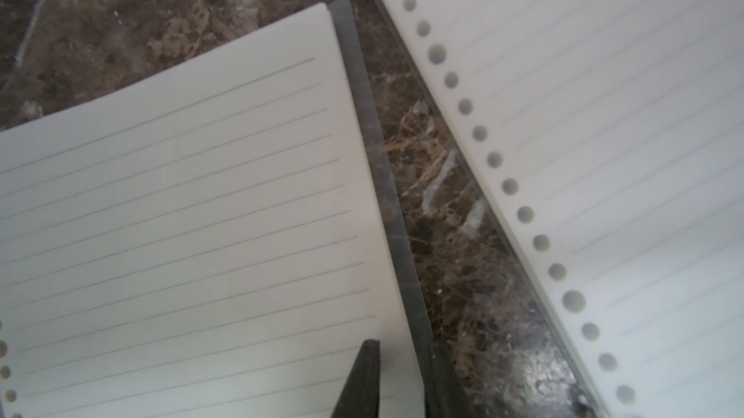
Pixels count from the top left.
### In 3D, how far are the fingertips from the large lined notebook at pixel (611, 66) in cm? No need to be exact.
Close to 11 cm.

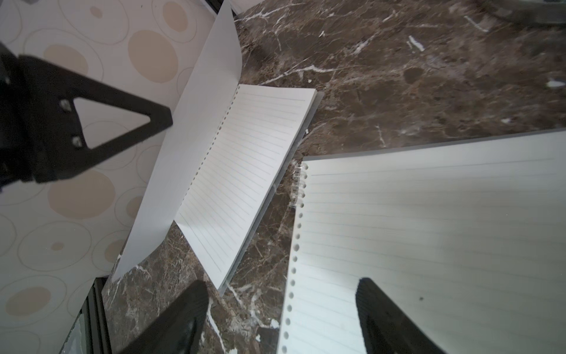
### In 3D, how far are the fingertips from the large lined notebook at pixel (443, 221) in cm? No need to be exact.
Close to 12 cm.

